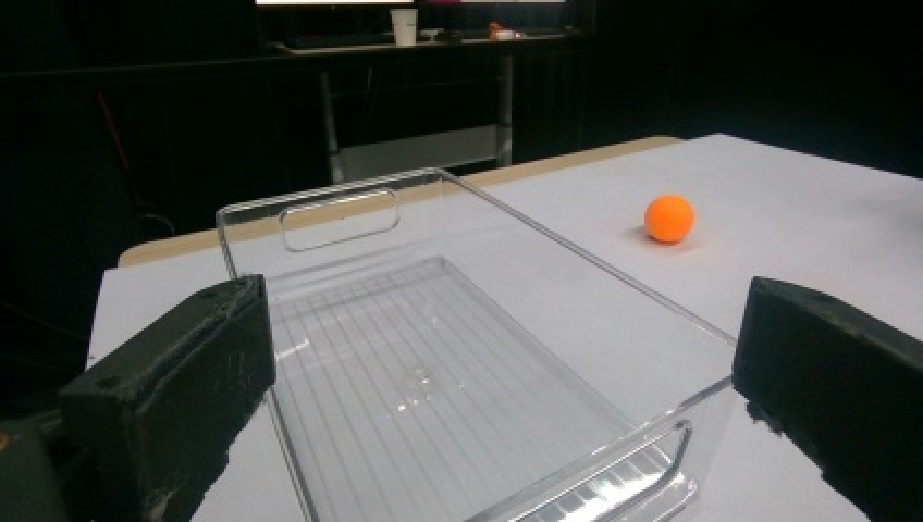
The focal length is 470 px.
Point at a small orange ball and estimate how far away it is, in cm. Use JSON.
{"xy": [671, 214], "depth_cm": 39.6}
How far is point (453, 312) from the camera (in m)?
0.331
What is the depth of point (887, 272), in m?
0.368
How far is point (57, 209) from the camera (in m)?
1.008
